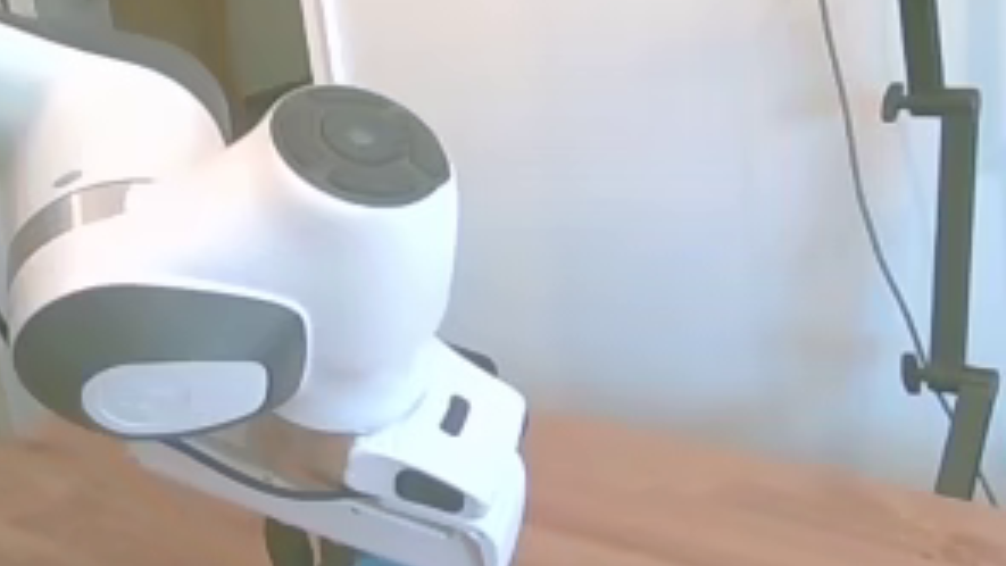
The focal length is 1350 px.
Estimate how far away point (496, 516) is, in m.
0.604
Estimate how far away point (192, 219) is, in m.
0.494
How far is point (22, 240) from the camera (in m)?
0.518
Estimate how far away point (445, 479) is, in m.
0.579
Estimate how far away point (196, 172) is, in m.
0.505
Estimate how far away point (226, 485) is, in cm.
66.4
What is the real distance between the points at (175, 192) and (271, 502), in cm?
22.0
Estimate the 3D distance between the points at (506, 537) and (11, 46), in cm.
30.4
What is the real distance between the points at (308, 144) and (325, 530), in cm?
24.6
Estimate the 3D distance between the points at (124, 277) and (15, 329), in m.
0.049
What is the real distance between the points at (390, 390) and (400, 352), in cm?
2.8
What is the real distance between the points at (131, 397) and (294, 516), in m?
0.183
